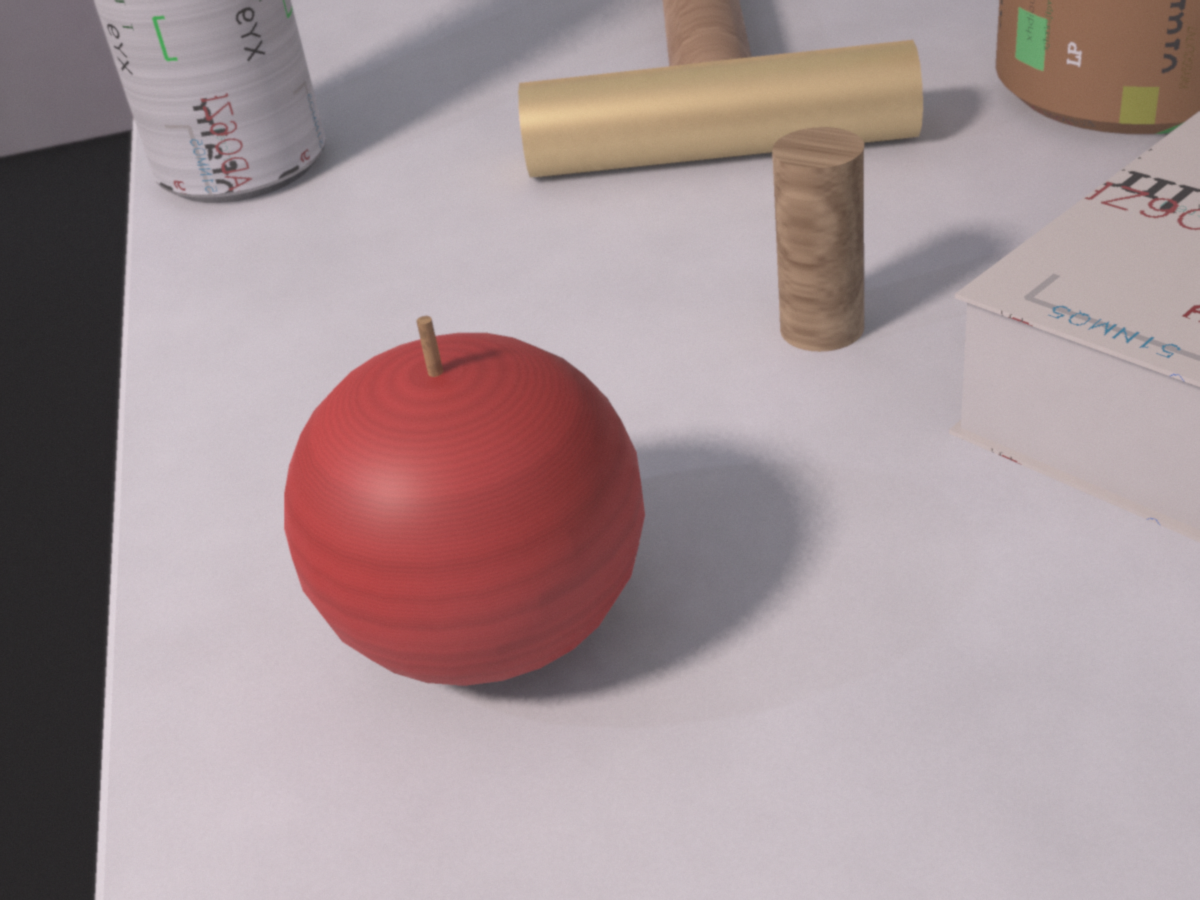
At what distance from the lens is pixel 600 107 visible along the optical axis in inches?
15.31

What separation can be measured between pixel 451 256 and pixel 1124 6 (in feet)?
0.609

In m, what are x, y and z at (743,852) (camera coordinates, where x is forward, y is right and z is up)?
(0.219, 0.022, -0.062)

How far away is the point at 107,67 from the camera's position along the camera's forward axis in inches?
104.81

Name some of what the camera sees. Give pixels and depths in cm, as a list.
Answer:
- hammer [716, 98]: 38.7 cm

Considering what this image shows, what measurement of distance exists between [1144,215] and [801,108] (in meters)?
0.121

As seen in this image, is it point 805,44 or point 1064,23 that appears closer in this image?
point 1064,23

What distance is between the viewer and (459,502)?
217mm

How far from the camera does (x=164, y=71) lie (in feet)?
1.281

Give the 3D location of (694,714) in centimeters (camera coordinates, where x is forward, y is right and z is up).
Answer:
(24.2, 1.6, -4.5)

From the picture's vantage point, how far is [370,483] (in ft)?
0.722

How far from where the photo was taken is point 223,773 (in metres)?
0.244

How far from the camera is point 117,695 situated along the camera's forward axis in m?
0.262

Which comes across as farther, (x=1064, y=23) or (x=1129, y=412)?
(x=1064, y=23)

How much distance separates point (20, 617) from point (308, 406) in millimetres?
1465

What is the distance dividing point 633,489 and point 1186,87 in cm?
22.4

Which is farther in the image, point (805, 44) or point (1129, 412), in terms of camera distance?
point (805, 44)

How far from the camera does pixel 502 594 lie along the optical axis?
221 millimetres
